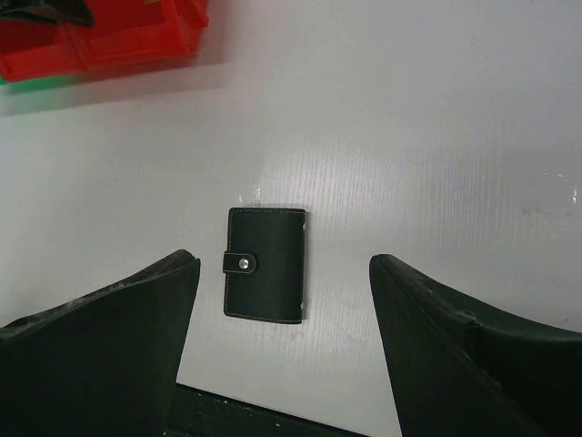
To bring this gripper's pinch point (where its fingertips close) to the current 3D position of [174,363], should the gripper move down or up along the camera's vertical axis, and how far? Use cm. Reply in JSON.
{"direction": "down", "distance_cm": 3.1}

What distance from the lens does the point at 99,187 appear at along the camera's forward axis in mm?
420

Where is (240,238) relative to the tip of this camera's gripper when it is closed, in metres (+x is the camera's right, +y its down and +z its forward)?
(-0.046, 0.001, 0.186)

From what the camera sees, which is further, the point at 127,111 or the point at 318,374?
the point at 127,111

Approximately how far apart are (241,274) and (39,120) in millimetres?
361

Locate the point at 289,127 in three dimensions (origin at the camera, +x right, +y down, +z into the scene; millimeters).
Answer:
(-2, -89, 349)

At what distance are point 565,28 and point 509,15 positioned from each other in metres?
0.043

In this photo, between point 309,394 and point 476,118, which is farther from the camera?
point 309,394

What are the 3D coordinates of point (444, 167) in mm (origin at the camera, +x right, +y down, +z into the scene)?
(130, -42, 301)

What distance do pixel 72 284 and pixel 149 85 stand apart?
0.839 feet

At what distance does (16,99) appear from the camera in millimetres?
473

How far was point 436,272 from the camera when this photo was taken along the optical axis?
0.298 meters

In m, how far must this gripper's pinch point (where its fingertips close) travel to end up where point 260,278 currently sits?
0.181

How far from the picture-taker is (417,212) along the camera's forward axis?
1.005 ft

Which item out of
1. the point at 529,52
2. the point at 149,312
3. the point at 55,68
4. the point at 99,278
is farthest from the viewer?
the point at 99,278

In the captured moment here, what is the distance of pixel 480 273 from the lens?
0.288m

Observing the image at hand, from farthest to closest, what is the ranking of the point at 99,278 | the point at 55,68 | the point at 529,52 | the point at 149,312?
the point at 99,278, the point at 55,68, the point at 529,52, the point at 149,312

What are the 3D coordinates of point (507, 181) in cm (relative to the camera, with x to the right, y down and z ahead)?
(17.5, -2.9, 28.5)

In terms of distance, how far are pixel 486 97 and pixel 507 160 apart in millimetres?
56

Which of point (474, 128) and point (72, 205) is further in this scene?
point (72, 205)

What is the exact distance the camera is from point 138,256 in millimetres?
395

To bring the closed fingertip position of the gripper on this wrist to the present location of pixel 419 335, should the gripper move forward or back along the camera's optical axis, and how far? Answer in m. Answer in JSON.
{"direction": "back", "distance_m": 0.055}

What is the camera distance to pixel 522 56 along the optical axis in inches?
11.36

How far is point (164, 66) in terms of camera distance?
1.316ft

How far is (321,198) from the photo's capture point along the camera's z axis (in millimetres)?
335

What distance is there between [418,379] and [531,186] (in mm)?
252

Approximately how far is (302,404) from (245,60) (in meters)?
0.345
